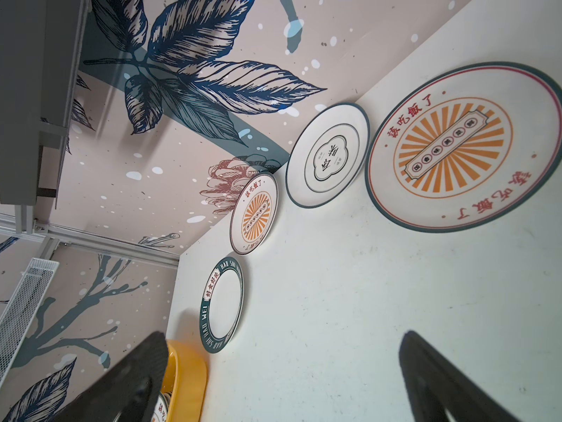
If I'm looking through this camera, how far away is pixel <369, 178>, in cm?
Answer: approximately 31.1 centimeters
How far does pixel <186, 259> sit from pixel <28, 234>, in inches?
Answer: approximately 16.3 inches
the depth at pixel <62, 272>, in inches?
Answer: approximately 27.2 inches
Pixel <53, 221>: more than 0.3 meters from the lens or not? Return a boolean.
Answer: true
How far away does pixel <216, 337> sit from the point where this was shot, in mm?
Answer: approximately 495 millimeters
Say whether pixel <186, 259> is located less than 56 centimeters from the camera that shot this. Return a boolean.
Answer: false
